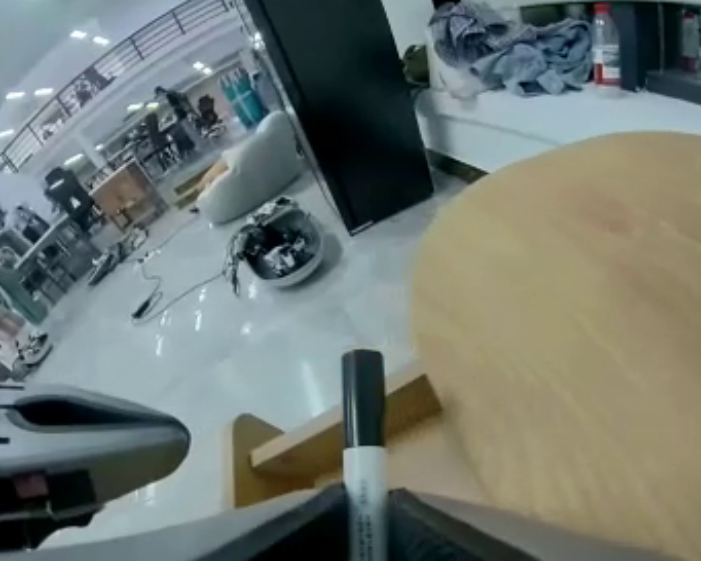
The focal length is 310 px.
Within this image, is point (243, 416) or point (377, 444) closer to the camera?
point (377, 444)

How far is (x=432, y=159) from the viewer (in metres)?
1.47

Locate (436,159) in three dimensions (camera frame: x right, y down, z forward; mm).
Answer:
(399, -582, 1426)

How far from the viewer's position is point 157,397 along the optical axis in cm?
98.0

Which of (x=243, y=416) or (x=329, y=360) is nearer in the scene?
(x=243, y=416)

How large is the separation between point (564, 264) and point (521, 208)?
79mm

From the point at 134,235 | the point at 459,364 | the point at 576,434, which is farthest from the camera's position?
the point at 134,235

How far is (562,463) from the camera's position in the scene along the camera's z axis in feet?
0.32

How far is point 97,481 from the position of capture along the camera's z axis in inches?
3.50

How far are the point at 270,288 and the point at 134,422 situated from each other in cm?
108.6

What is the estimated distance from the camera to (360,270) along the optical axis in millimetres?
1060

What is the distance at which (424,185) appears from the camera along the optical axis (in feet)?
4.08

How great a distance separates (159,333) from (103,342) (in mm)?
644

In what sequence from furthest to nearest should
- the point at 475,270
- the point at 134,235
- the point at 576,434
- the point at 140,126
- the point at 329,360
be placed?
the point at 140,126 > the point at 134,235 > the point at 329,360 > the point at 475,270 > the point at 576,434

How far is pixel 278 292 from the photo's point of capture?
1152mm

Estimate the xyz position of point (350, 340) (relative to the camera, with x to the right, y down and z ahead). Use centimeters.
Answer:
(-0.1, 16.0, 82.8)

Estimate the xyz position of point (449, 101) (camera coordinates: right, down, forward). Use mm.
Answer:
(348, -664, 1060)

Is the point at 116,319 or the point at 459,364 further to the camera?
the point at 116,319

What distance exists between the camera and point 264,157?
192.0 centimetres

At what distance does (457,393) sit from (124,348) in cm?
176.8

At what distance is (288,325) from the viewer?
98.0 centimetres

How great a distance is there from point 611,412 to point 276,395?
0.79m

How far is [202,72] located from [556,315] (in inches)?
245.59
